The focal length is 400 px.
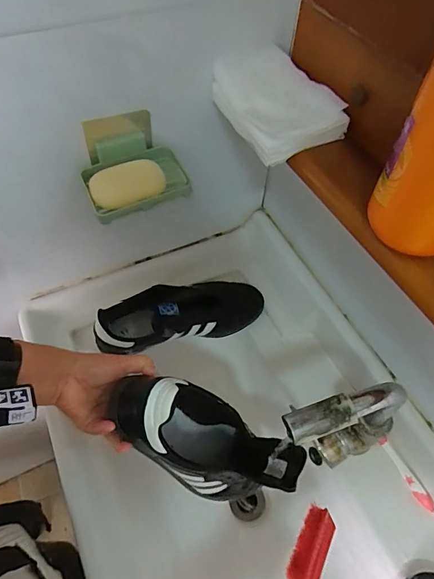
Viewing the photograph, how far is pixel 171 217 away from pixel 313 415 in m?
0.435

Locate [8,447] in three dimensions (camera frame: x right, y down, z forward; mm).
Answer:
(-576, 434, 1094)

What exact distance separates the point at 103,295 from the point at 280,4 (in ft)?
1.707

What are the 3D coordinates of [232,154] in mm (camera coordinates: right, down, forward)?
(25, -217, 633)

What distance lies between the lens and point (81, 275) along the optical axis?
2.295 feet

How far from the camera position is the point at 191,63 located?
1.671 feet

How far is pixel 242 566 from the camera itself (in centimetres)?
60.3

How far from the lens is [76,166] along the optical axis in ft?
1.756

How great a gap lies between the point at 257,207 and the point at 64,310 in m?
0.405

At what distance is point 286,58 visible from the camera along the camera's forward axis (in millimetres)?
480

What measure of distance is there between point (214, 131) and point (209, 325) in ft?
0.993

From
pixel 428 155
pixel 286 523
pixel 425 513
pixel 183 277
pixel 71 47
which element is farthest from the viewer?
pixel 183 277

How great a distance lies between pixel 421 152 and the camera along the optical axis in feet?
0.931

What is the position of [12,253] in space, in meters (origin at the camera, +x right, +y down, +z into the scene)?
(-0.311, -0.055, 0.598)

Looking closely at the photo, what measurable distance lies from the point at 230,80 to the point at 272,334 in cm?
42.6

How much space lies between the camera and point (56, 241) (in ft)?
2.043

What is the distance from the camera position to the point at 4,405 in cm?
37.0

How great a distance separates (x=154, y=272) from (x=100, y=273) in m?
0.098

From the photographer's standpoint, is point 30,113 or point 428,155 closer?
point 428,155

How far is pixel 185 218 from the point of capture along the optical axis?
70.8 centimetres

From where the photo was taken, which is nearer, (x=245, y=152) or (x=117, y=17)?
(x=117, y=17)

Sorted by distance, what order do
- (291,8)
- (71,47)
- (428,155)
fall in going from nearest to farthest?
1. (428,155)
2. (71,47)
3. (291,8)
